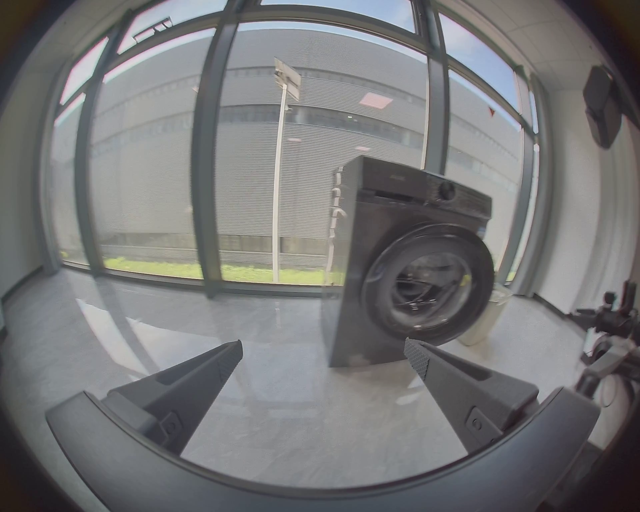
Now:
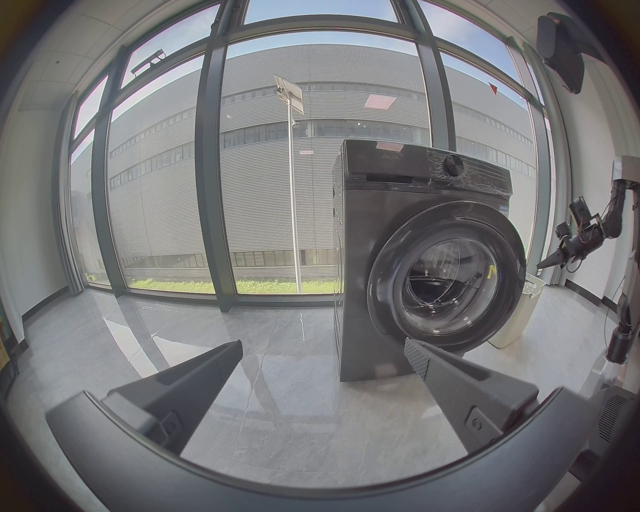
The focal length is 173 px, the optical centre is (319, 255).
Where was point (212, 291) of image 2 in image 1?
[198, 276]
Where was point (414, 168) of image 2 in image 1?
[416, 189]
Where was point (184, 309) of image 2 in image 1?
[168, 295]
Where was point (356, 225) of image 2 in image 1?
[360, 233]
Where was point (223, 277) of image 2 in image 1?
[210, 263]
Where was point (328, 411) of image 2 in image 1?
[318, 394]
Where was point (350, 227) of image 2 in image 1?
[355, 234]
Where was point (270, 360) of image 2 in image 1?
[261, 348]
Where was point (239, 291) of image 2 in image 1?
[225, 277]
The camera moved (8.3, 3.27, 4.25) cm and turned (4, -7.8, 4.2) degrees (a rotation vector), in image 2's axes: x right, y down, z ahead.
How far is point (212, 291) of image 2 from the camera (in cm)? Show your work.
Same point in image 1: (198, 276)
Lens distortion: too large to triangulate
Depth by eye: about 120.0 cm
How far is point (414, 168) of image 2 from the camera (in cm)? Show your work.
Same point in image 1: (416, 189)
Lens distortion: too large to triangulate
Depth by eye: about 35.5 cm
